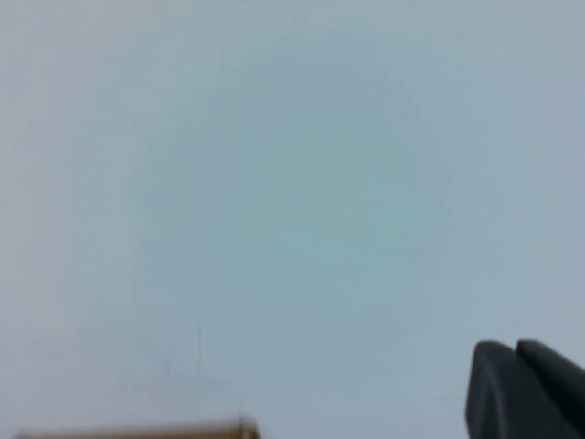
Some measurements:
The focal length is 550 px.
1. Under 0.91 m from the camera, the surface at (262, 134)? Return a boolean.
True
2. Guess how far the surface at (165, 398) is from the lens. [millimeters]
673 mm.
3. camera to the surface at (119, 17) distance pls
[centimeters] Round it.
61 cm.
